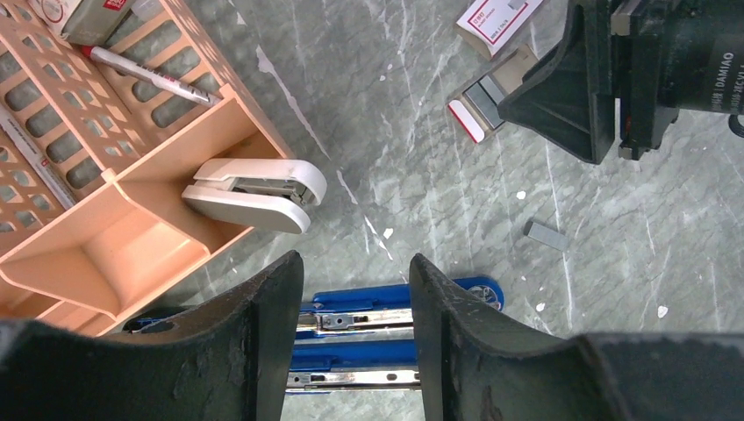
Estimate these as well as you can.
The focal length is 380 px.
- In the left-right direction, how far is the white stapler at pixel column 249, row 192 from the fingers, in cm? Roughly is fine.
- Left by 7 centimeters.
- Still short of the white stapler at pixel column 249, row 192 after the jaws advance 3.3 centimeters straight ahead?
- Yes.
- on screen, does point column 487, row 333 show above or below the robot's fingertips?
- Below.
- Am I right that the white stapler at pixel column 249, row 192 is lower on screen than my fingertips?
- No.
